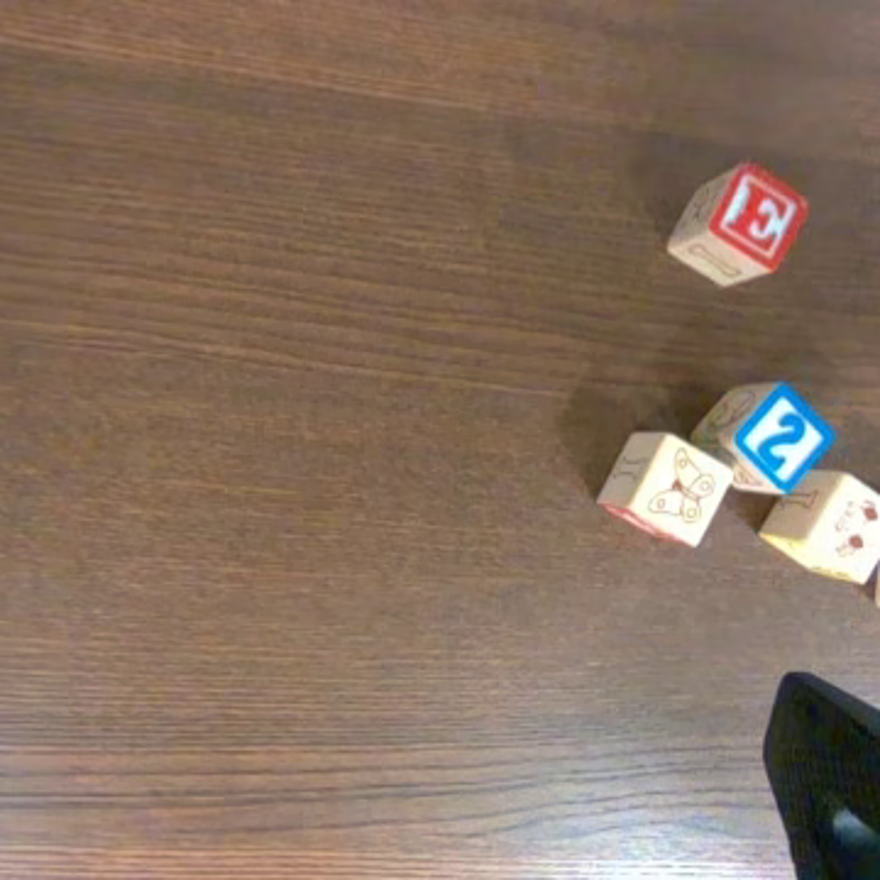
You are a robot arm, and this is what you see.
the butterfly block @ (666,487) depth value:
27.6 centimetres
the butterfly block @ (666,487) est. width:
3.9 centimetres
